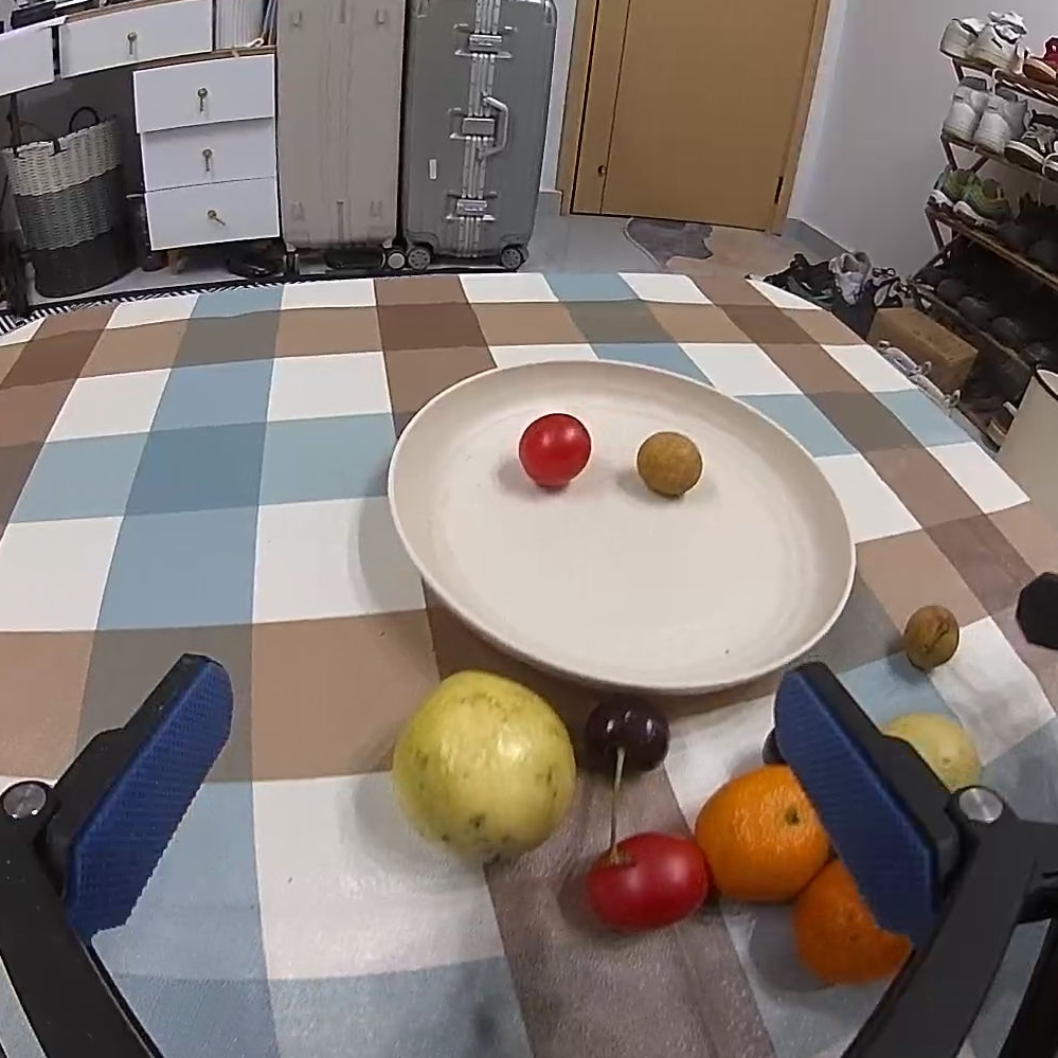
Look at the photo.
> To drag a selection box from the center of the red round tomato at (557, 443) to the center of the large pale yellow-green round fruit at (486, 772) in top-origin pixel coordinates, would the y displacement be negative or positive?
positive
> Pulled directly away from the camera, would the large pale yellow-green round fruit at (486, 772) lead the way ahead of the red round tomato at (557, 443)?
no
